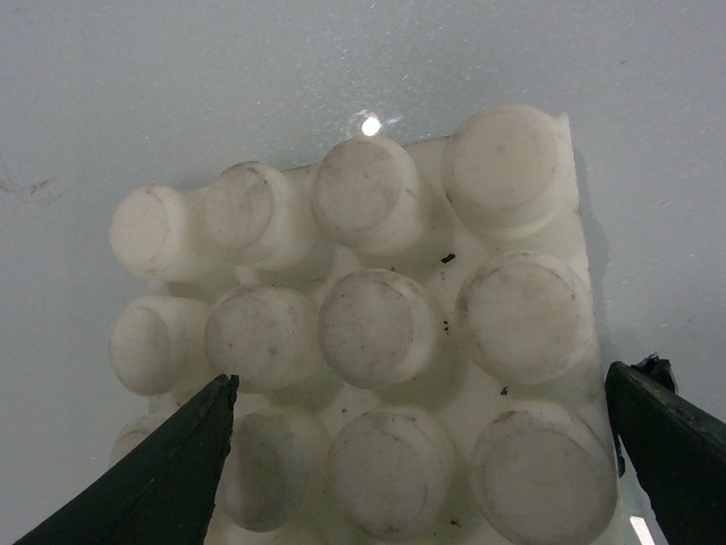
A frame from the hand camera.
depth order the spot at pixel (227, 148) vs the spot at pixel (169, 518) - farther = the spot at pixel (227, 148)
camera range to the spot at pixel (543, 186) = 86 millimeters
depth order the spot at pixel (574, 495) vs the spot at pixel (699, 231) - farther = the spot at pixel (699, 231)
